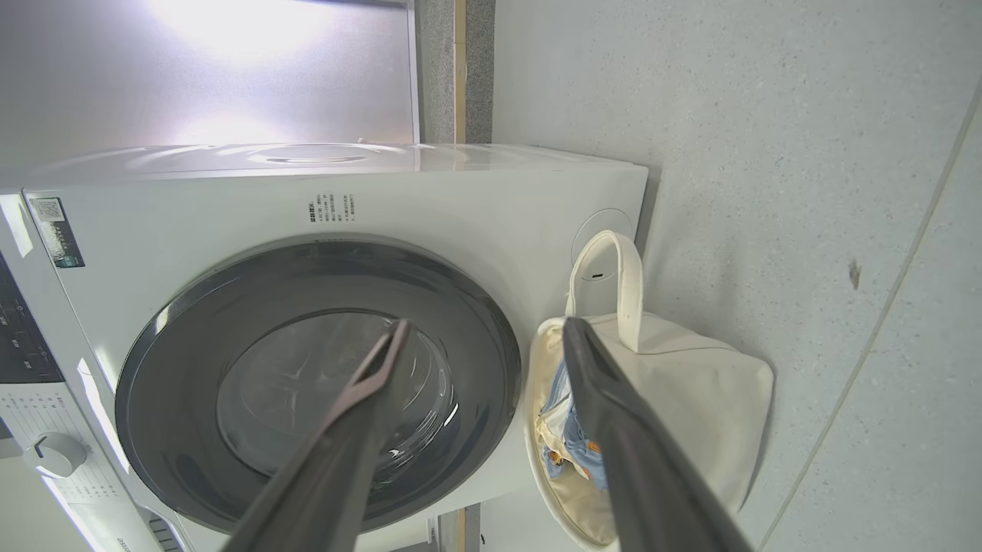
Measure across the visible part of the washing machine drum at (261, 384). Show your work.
True size: about 45.9 cm
Opposite edges: (118, 386), (519, 381)
Apparent size = sqrt((519 - 118)^2 + (386 - 381)^2) = 401 px
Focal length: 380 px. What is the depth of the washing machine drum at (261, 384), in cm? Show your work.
Depth = focal length * true size / apparent size = 380 * 45.9 / 401 = 43.5 cm
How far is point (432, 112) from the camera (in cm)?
106.2
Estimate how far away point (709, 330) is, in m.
0.50
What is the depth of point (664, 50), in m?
0.54
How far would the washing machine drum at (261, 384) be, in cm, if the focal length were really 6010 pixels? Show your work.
Depth = focal length * true size / apparent size = 6010 * 45.9 / 401 = 687.9 cm
